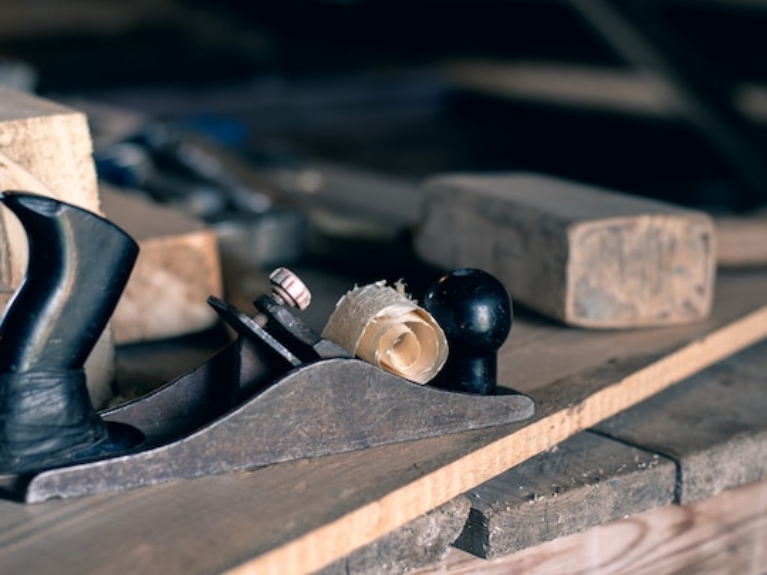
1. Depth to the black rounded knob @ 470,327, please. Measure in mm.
741 mm
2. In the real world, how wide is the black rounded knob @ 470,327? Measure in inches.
1.2 in
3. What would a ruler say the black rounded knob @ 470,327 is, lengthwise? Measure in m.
0.054 m
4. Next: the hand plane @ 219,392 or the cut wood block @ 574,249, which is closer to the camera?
the hand plane
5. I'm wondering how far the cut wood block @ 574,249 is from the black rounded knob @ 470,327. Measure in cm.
13.8 cm
